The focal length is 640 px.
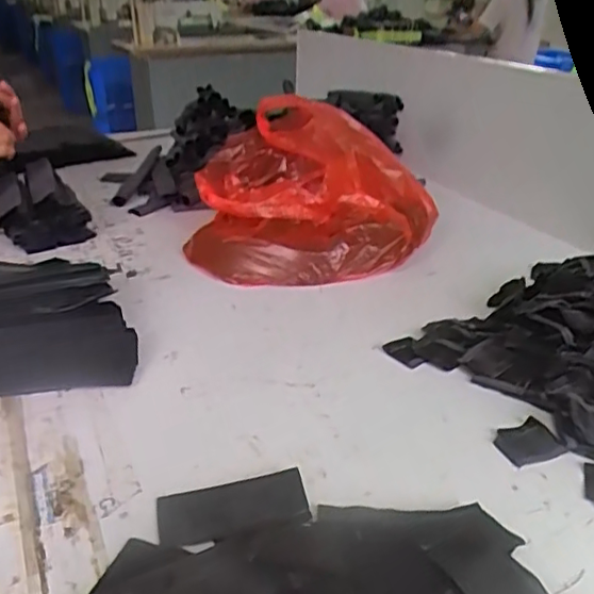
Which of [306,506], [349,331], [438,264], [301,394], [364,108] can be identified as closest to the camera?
[306,506]

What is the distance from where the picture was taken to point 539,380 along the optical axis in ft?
2.089

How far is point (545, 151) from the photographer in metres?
1.404

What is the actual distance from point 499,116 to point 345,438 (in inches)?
40.01

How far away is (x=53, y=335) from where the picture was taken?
29.21 inches

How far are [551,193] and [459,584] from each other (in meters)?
1.198

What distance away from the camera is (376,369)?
0.691 m

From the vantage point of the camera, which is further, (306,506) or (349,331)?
(349,331)

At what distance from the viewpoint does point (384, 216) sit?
90.7 centimetres

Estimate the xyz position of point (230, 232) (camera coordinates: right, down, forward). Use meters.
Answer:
(-0.098, -0.095, 0.940)

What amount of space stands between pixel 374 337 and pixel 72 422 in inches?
13.29

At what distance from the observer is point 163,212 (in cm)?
115.8

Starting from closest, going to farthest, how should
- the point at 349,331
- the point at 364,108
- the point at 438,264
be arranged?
the point at 349,331 → the point at 438,264 → the point at 364,108

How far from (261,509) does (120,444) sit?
0.163 m

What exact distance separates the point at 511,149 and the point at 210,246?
80.9 centimetres

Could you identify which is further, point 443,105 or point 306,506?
point 443,105

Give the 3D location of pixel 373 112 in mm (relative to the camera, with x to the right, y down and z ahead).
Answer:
(162, -394, 1358)

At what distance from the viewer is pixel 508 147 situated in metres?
1.402

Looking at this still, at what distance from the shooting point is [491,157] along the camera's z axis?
4.672ft

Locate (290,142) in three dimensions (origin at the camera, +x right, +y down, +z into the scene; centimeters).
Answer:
(-1.1, -25.7, 105.5)

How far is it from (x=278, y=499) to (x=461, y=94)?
108.9cm

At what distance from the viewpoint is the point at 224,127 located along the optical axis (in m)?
1.222
